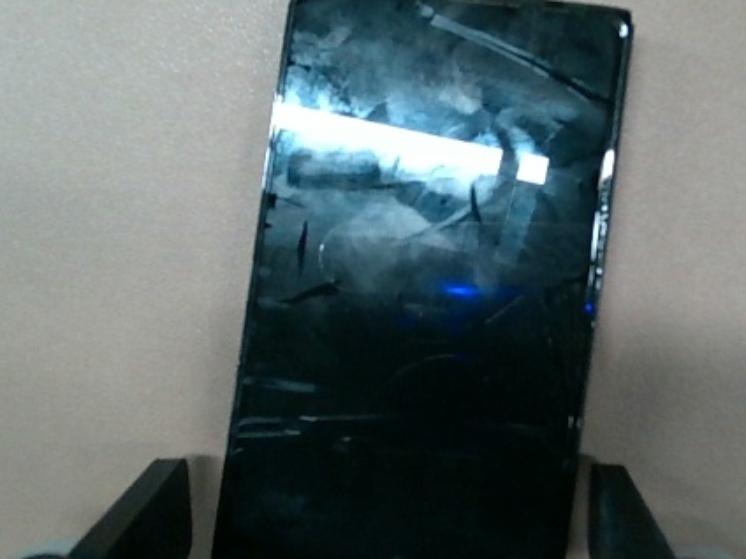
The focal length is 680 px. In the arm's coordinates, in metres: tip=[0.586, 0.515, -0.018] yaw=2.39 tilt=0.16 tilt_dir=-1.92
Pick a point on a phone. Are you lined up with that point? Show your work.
Phone: pixel (426, 336)
Spot straight below the gripper: (396, 480)
Offset right in the image: about 0.010 m
Offset up in the image: about 0.038 m
Image right, in the arm's axes = (cos(yaw), sin(yaw)) = (cos(2.39), sin(2.39)) = (-0.731, 0.683)
Image up, in the arm's axes = (-sin(yaw), cos(yaw)) = (-0.683, -0.731)
Move = offset right * image right + offset up * image up = 0.010 * (-0.731, 0.683) + 0.038 * (-0.683, -0.731) = (-0.033, -0.021) m
New position = tip + move = (0.586, 0.515) + (-0.033, -0.021) = (0.553, 0.494) m
Distance to move = sqrt((-0.033)^2 + (-0.021)^2) = 0.039 m
Lined up (within 0.02 m)? 0.039 >= 0.02, so no
